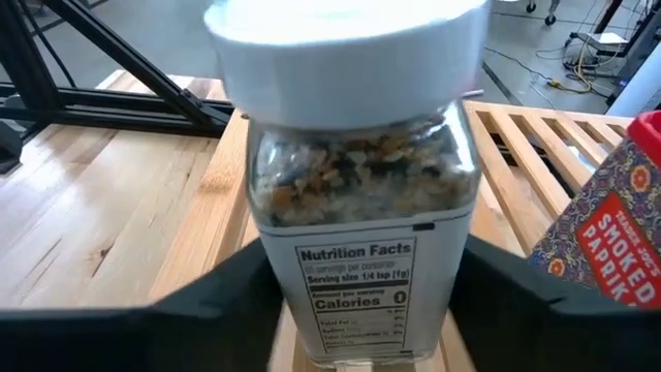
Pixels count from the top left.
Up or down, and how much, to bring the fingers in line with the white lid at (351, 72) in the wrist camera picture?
up: 5.4 cm
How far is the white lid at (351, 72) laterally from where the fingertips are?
left: 0.8 cm
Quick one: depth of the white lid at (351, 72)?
4.5 cm
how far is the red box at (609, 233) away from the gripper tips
7.6 cm
